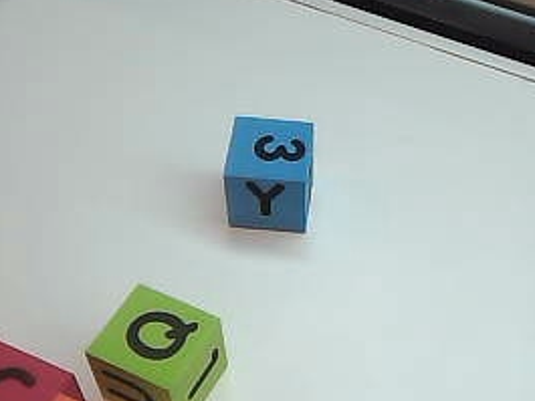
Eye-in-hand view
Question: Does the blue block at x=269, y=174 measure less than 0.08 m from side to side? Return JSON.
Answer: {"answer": true}

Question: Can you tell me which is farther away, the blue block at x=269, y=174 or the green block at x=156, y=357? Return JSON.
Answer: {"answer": "blue block"}

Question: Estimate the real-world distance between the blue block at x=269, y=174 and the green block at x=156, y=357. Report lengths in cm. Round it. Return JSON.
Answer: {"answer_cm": 14}

